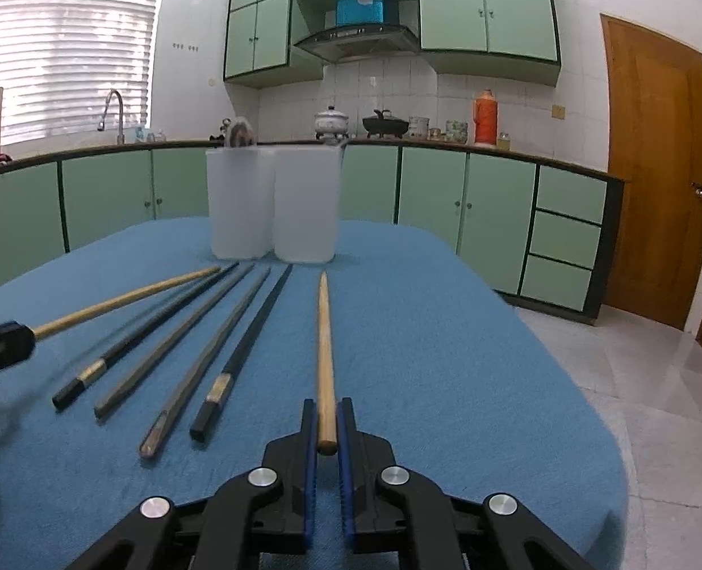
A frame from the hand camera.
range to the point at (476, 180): 64 inches
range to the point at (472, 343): 8 inches
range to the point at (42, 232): 40 inches
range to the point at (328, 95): 95 inches
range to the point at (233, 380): 6 inches
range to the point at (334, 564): 3 inches
